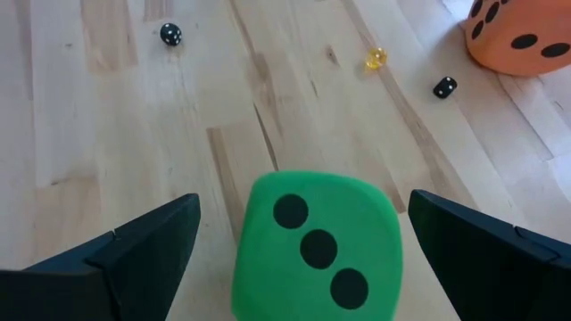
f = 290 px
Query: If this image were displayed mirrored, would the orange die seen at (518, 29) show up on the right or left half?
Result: left
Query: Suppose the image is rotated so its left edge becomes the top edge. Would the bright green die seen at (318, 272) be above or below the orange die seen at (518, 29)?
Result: above
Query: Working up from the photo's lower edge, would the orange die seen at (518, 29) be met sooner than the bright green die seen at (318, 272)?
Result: no
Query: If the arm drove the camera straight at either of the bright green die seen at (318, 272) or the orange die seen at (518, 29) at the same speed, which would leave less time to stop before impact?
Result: the bright green die
